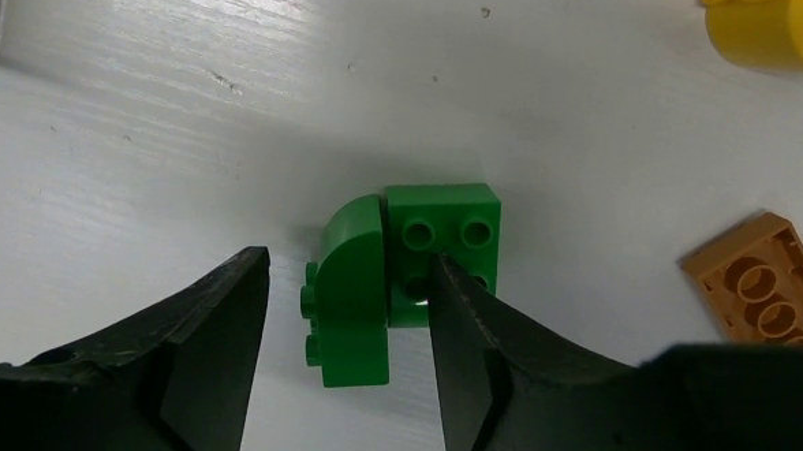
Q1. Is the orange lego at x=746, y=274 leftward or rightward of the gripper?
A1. I'm going with right.

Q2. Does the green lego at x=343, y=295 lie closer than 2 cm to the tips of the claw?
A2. yes

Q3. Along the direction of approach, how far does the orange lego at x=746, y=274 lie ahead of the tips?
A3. That'd be 0.7 cm.

